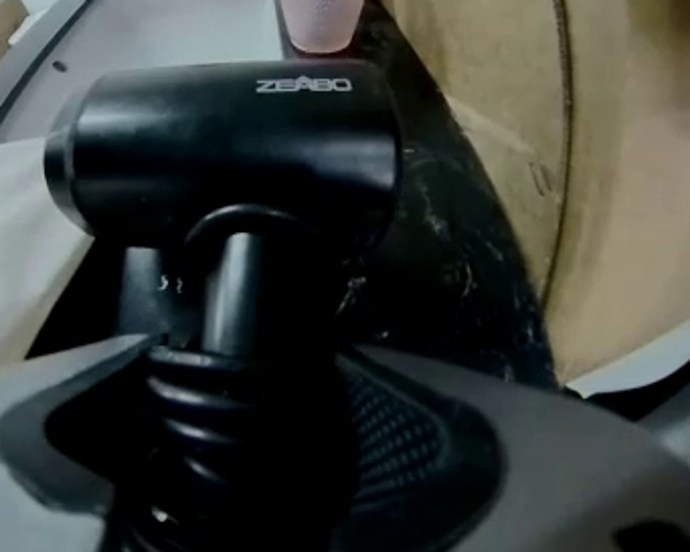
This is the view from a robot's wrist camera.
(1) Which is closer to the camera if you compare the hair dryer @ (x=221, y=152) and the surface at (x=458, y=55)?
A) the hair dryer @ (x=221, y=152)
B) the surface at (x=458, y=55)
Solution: A
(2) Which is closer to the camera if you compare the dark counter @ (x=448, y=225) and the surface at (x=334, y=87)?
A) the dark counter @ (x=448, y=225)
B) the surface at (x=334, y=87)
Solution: B
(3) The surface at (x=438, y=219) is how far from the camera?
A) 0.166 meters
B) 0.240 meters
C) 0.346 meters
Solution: A
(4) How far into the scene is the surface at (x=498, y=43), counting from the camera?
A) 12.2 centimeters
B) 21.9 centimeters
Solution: A
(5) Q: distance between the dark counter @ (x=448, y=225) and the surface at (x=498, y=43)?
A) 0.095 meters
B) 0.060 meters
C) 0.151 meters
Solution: A
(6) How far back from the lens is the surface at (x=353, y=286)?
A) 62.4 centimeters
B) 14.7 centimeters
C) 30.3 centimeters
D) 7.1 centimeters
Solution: B
